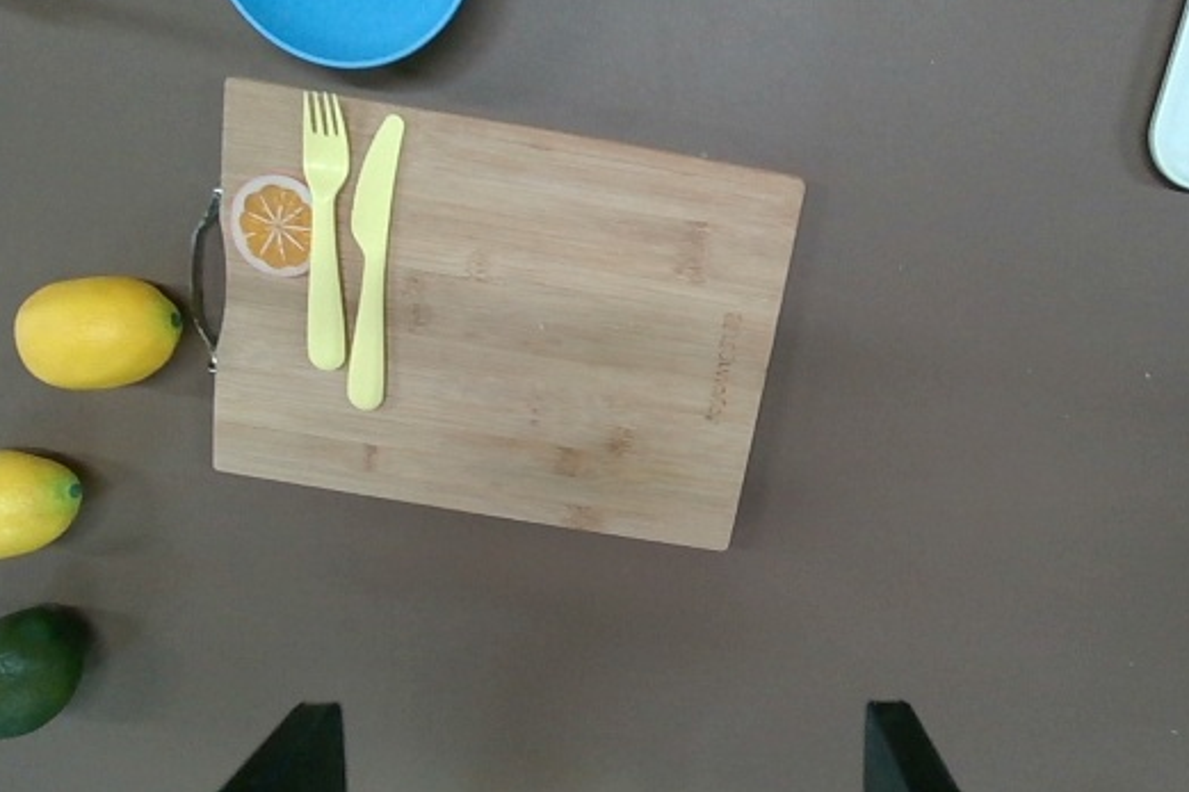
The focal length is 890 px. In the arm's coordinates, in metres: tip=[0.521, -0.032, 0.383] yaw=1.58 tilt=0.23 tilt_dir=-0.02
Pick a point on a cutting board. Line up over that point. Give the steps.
Cutting board: pixel (587, 286)
Going straight down, the gripper lands at: (647, 293)
Offset right in the image ≈ -0.035 m
Offset up in the image ≈ 0.004 m
Image right, in the arm's axes = (cos(yaw), sin(yaw)) = (cos(1.58), sin(1.58)) = (-0.009, 1.000)
Image up, in the arm's axes = (-sin(yaw), cos(yaw)) = (-1.000, -0.009)
Move = offset right * image right + offset up * image up = -0.035 * (-0.009, 1.000) + 0.004 * (-1.000, -0.009) = (-0.004, -0.035) m
Goal = tip + move = (0.521, -0.032) + (-0.004, -0.035) = (0.517, -0.067) m
Length of the move = sqrt((-0.004)^2 + (-0.035)^2) = 0.035 m
Lined up before the move (within 0.02 m)? 0.035 >= 0.02, so no
